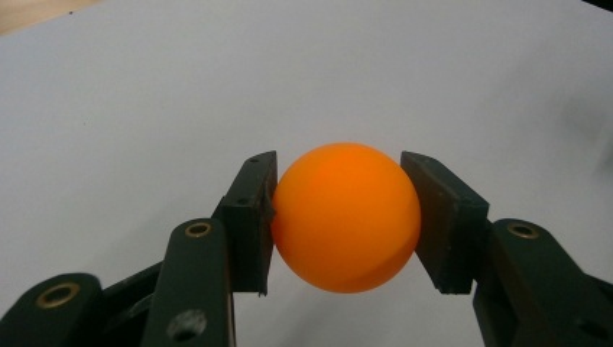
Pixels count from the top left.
Between pixel (495,317) and pixel (284,90), the one more in the foreground is pixel (495,317).
Pixel (184,210) and pixel (211,39) differ in depth, and the closer of them is pixel (184,210).
Of pixel (126,113) and pixel (58,234), the one farther from the camera is pixel (126,113).
Judging by eye, pixel (120,52) is 0.231 metres from the camera.
